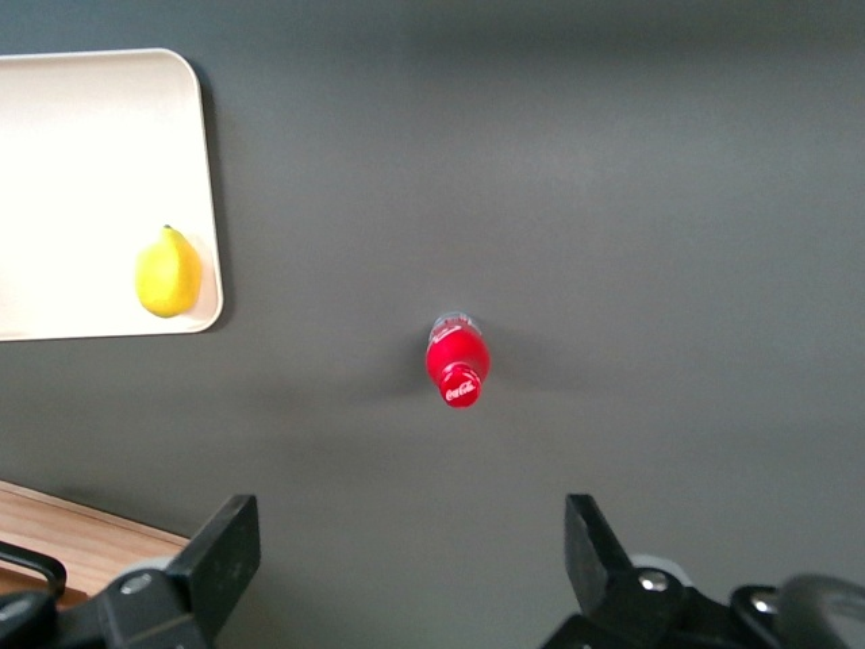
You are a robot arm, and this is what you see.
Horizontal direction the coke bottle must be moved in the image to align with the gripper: left.
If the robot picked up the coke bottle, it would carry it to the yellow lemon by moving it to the left in the frame.
